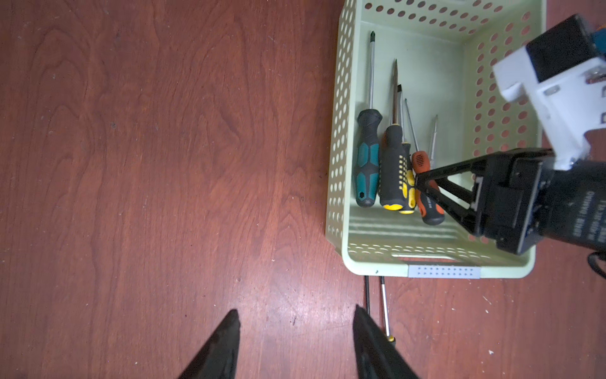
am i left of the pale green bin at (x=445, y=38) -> yes
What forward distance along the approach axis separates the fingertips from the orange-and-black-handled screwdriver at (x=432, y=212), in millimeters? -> 152 millimeters.
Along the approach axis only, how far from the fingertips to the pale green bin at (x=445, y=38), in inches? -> Around 11.3 inches forward.
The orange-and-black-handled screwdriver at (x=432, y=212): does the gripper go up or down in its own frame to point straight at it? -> Move the gripper down.
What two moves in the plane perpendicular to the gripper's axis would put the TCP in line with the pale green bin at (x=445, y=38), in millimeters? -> The gripper should go 201 millimeters right and 133 millimeters up.
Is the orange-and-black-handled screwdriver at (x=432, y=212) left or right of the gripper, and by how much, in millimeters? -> Maybe 158 millimeters right.
